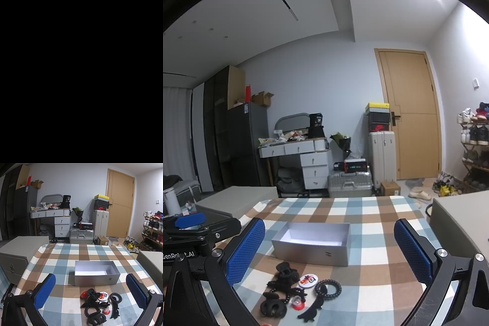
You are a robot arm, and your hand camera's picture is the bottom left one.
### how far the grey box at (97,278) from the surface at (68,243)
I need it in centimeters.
~154.9 centimetres

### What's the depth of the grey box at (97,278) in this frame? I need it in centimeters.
~28.8 centimetres

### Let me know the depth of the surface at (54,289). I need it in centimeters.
~27.8 centimetres

